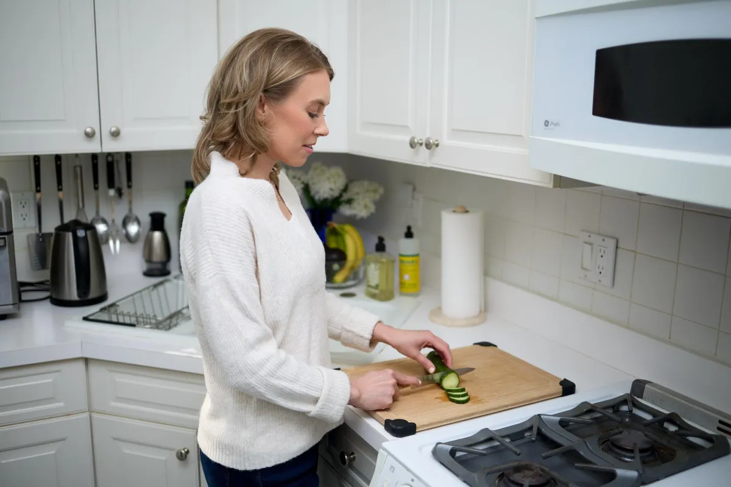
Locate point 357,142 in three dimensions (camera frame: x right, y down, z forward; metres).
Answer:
(-0.02, -0.29, 2.11)

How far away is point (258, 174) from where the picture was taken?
1.33 metres

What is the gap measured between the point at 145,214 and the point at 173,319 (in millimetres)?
582

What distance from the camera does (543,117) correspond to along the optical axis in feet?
4.21

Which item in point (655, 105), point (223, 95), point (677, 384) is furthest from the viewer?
point (677, 384)

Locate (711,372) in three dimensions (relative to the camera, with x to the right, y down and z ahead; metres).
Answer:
(0.69, 0.25, 1.42)

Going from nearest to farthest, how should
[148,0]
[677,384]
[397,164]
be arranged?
[677,384] < [148,0] < [397,164]

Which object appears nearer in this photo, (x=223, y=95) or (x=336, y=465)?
(x=223, y=95)

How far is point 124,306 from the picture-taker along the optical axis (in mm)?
2137

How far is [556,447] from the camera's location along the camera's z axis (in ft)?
4.19

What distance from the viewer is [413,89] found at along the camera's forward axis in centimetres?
182

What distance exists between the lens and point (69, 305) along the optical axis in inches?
83.2

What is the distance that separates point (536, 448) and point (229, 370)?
56cm

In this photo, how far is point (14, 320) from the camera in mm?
2012

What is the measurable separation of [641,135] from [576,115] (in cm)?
16

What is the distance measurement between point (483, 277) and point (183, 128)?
0.98 metres

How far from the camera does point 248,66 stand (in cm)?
124

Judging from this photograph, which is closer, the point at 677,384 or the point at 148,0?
the point at 677,384

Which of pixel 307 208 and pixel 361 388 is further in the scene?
pixel 307 208

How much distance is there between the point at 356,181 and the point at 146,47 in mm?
800

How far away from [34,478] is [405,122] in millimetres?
1369

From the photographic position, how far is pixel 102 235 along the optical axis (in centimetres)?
241

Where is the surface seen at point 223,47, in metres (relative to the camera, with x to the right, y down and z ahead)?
(-0.42, -0.57, 2.11)
